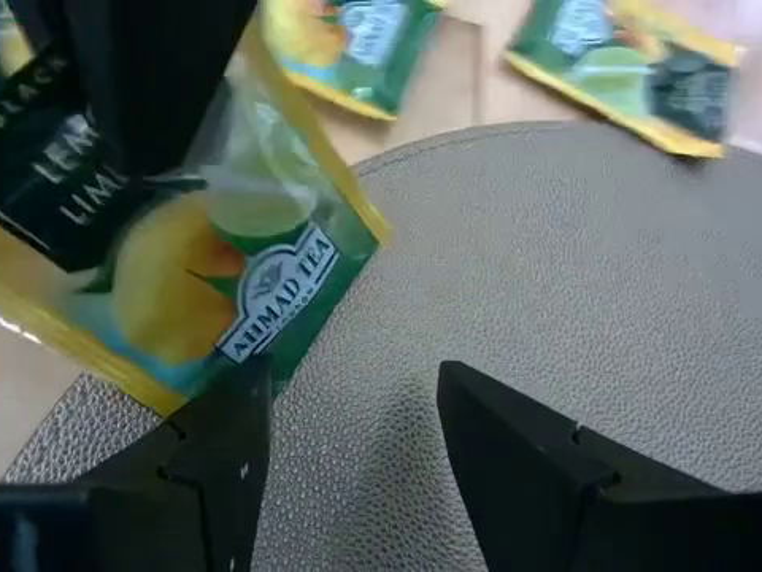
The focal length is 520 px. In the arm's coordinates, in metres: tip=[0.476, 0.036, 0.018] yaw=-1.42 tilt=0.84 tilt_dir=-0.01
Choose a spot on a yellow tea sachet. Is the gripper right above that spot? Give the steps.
Yellow tea sachet: at (197, 239)
Where the gripper would land: (357, 383)
Error right in the image ~ -0.035 m
Error up in the image ~ 0.021 m
Image right, in the arm's axes = (cos(yaw), sin(yaw)) = (cos(-1.42), sin(-1.42)) = (0.150, -0.989)
Image up, in the arm's axes = (-sin(yaw), cos(yaw)) = (0.989, 0.150)
Move = error right * image right + error up * image up = -0.035 * (0.150, -0.989) + 0.021 * (0.989, 0.150) = (0.016, 0.038) m
New position = tip + move = (0.476, 0.036) + (0.016, 0.038) = (0.492, 0.074) m
Distance to move = sqrt(0.016**2 + 0.038**2) = 0.041 m
Lined up (within 0.02 m)? 0.041 >= 0.02, so no
